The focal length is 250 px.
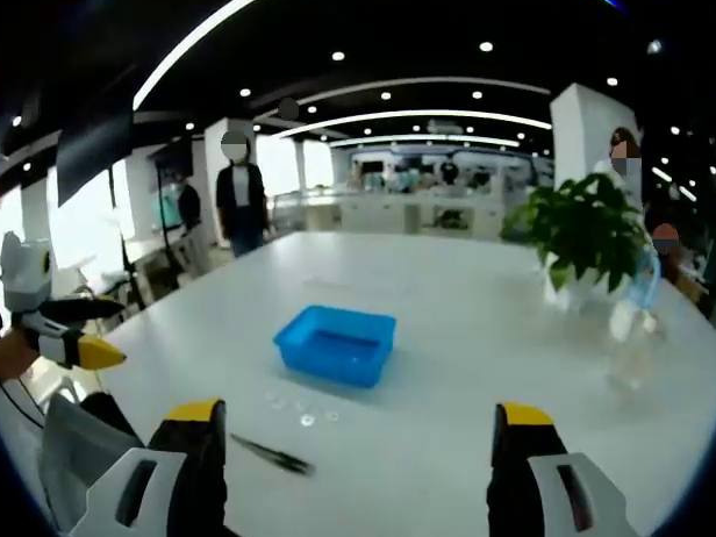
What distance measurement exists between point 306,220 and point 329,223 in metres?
0.373

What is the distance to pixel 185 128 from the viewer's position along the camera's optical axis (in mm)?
2783

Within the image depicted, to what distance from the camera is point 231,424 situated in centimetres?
25.0

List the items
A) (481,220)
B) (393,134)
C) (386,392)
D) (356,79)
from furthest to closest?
(393,134)
(356,79)
(481,220)
(386,392)

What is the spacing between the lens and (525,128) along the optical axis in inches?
148.72

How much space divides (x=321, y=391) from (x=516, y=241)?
2.403 m

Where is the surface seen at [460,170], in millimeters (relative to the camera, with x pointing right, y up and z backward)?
(2202, 2144, -4682)

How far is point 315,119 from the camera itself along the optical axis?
4.439m

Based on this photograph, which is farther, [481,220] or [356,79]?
[356,79]

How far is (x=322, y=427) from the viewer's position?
260 millimetres

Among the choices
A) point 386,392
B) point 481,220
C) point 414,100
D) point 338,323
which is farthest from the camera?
point 414,100

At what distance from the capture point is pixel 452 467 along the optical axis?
18.8 centimetres

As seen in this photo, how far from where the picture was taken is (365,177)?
16.319 ft

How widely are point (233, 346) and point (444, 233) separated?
4.175 meters

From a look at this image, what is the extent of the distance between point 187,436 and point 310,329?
388 mm

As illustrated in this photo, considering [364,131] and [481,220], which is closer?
[481,220]

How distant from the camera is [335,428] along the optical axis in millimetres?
258

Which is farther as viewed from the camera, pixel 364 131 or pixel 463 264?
pixel 364 131

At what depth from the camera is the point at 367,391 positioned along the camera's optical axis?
316mm

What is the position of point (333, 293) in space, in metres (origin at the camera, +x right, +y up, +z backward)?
(-0.063, -0.063, -0.611)

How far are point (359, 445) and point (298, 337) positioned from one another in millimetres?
224

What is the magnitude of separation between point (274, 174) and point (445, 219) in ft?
11.831

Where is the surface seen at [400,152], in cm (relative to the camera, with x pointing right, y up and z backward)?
(90.2, 249.5, -482.2)
